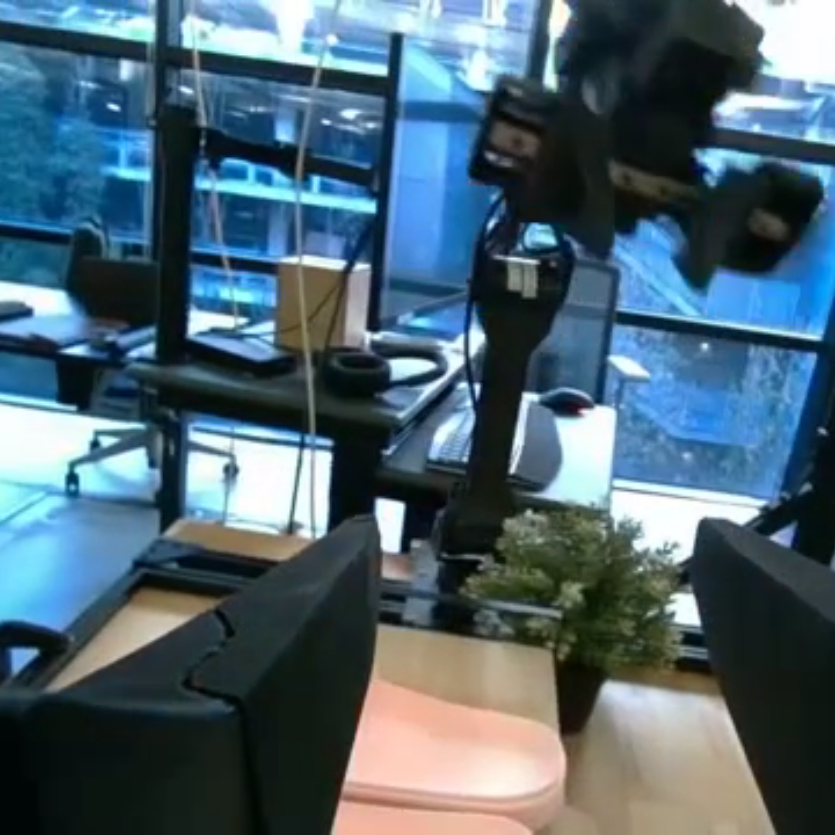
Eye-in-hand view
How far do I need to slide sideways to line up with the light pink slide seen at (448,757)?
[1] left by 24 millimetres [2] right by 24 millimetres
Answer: 1
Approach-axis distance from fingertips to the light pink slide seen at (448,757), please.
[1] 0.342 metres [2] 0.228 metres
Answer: 2
